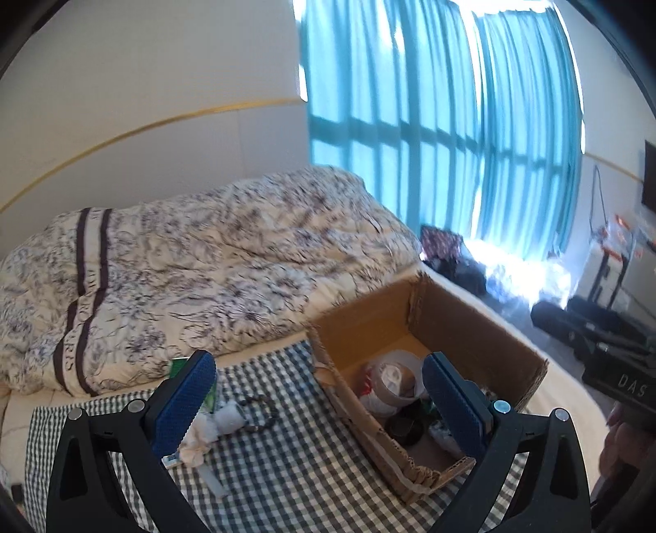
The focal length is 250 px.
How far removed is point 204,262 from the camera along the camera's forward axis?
65.8 cm

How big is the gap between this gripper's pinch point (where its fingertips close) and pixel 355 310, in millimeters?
244

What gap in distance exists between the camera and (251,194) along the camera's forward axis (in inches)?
28.23

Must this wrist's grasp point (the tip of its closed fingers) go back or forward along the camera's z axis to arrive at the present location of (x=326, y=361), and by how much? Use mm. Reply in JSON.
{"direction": "forward", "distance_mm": 156}

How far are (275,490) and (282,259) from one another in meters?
0.491

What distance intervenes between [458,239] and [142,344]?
207.0 cm

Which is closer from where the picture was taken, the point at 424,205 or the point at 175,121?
the point at 175,121

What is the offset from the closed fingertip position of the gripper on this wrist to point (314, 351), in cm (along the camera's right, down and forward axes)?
(-0.4, 5.7, 19.6)

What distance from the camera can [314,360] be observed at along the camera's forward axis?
1.097 feet

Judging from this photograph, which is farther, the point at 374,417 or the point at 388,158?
the point at 388,158

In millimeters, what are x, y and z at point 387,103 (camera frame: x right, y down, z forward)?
(410, -1049, 1180)

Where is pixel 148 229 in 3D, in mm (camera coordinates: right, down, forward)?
(-567, -173, 697)

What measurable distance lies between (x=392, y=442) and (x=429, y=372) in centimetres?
14.3

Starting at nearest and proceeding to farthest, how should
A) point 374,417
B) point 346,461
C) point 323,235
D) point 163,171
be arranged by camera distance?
1. point 346,461
2. point 374,417
3. point 323,235
4. point 163,171

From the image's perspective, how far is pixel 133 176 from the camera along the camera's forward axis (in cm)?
82.6

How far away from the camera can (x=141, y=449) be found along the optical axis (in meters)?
0.045

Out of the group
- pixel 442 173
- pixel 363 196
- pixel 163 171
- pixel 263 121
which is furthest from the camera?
pixel 442 173

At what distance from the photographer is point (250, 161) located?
1.037 m

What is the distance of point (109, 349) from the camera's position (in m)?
0.406

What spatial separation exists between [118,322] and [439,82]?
83.70 inches

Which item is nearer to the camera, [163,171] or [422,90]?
[163,171]

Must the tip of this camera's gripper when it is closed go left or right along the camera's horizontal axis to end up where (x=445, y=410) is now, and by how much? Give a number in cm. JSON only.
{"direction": "right", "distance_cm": 5.1}

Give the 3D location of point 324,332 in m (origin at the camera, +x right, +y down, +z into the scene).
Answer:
(0.009, 0.073, 0.359)

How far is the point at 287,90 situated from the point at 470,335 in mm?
1203

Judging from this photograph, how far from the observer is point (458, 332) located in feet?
1.170

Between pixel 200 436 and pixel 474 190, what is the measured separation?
235.9 cm

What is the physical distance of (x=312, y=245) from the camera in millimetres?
617
